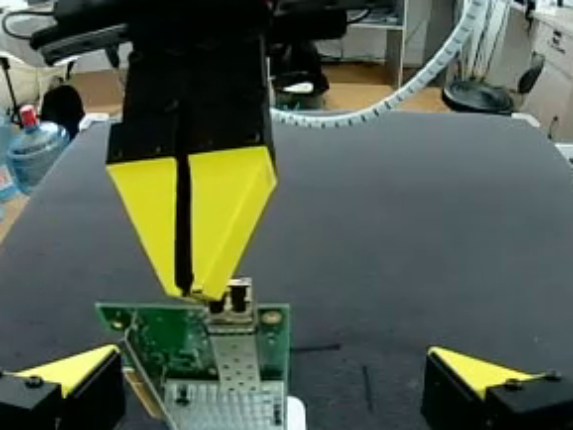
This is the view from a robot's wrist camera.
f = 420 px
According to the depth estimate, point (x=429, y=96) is 98 inches from the camera.
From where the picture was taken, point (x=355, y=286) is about 13 inches away.
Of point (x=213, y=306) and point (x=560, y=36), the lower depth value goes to point (x=213, y=306).
